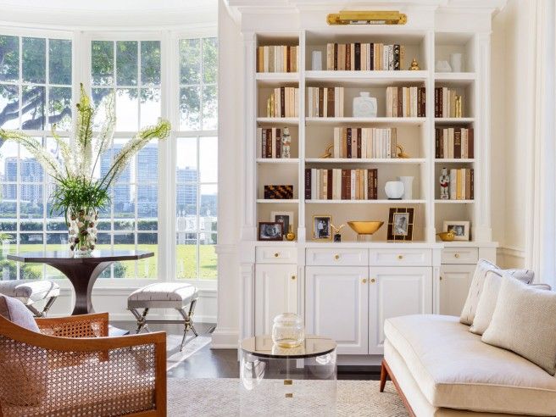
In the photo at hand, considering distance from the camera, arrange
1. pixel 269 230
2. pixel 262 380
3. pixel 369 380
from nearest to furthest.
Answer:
pixel 262 380 < pixel 369 380 < pixel 269 230

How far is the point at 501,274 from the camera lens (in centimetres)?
321

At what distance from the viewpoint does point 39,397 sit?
2130mm

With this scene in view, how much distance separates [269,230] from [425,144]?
4.80ft

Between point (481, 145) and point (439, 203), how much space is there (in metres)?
0.66

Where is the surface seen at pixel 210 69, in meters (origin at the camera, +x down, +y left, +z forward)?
(-1.45, 0.70, 6.04)

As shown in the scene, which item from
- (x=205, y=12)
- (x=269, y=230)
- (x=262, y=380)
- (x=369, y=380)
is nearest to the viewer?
(x=262, y=380)

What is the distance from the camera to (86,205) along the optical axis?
470 cm

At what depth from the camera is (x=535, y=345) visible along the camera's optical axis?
253 cm

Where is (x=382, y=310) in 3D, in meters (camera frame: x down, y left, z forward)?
(0.78, -0.80, 4.37)

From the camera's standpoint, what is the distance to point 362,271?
4374 millimetres

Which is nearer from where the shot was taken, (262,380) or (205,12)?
(262,380)

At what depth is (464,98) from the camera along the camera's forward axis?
493 centimetres

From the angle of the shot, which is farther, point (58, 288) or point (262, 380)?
point (58, 288)

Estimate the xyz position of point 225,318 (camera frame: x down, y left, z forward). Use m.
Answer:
(0.95, 0.46, 4.98)

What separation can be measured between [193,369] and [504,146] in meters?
3.10

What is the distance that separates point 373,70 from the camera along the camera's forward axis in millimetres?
4636

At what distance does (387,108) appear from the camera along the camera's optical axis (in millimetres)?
4702

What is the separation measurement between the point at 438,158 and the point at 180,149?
276 centimetres

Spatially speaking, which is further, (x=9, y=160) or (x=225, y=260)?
(x=9, y=160)

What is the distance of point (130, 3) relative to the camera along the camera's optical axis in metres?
5.98

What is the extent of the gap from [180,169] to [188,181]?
0.55 feet

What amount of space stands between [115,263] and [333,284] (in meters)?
2.79
